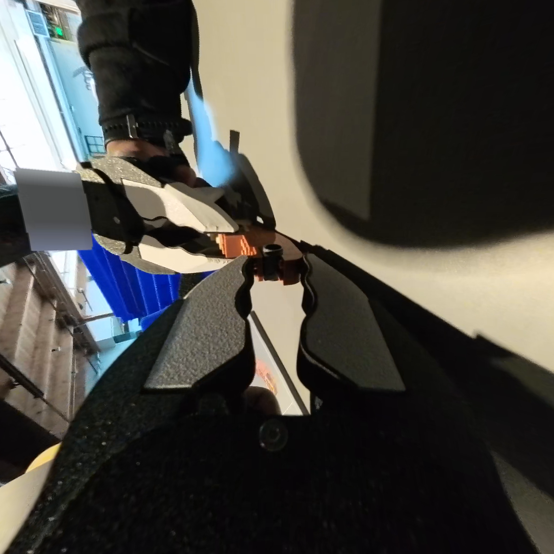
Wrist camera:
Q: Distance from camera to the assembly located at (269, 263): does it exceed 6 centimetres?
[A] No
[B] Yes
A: B
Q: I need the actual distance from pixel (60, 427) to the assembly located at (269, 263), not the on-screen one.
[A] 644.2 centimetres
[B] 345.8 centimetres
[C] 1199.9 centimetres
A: A
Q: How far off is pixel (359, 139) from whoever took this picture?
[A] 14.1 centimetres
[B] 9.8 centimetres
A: B
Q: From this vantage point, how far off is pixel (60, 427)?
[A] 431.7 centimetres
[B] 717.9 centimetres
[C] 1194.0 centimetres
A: A
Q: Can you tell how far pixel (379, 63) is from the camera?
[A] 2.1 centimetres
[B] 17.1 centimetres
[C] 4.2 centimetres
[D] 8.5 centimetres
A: D
